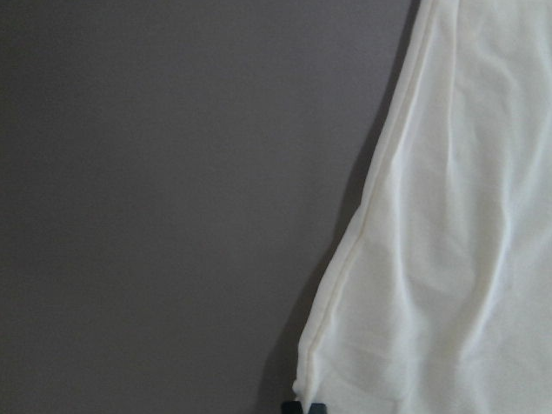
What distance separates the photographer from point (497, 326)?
181mm

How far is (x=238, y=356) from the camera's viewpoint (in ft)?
0.520

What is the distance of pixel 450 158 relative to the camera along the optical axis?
0.172 metres

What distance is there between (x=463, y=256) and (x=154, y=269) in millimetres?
128

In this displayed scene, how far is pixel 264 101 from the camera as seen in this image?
15.7 centimetres

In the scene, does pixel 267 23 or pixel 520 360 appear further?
pixel 520 360

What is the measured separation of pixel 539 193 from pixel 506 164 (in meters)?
0.022

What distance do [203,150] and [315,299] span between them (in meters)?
0.074

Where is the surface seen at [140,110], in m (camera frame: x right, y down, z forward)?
(-0.050, -0.035, 0.149)

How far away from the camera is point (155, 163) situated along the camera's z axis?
150 millimetres

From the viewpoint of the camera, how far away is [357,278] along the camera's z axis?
0.166 m

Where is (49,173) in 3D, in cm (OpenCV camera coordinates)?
(-8.1, -1.2, 14.4)

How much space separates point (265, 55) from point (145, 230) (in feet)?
0.265

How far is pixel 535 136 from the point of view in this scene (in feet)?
0.580

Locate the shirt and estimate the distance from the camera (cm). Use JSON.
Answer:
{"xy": [449, 260], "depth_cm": 17.3}

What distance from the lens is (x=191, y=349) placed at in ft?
0.509

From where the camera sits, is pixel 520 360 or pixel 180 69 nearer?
pixel 180 69
